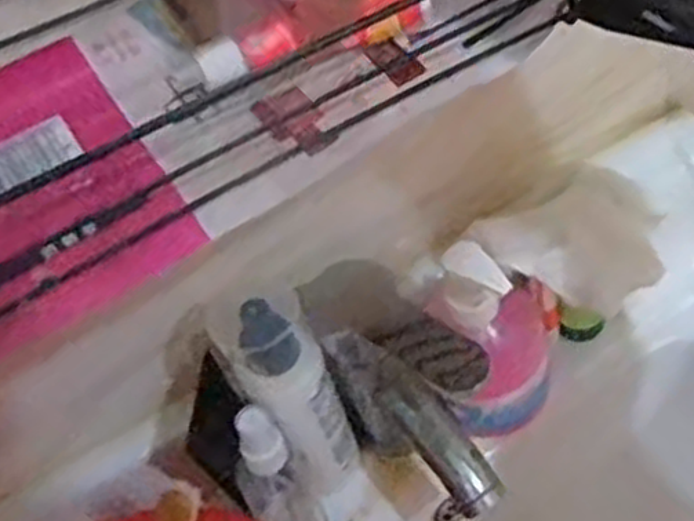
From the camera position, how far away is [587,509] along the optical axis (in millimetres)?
659

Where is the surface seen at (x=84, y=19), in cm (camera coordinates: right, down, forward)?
(-10.0, -9.6, 39.7)

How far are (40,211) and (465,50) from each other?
0.568ft

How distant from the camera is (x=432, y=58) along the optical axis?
381 millimetres

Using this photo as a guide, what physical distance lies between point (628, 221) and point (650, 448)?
185mm

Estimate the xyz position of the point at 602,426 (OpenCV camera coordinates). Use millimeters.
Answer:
(188, 123, 658)

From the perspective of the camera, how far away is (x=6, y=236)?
0.37 m

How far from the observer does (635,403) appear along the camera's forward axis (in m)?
0.65

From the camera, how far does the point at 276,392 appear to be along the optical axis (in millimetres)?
502

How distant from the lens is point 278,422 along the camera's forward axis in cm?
51.4

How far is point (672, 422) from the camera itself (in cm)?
63.6

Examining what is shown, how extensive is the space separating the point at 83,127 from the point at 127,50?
1.48 inches

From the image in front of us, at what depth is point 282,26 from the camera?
36.2 cm

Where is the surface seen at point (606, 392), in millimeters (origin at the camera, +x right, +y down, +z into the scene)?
(190, 97, 655)

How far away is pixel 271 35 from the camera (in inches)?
14.24

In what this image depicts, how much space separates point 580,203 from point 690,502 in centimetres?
25.4

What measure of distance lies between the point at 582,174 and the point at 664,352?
17.5 centimetres
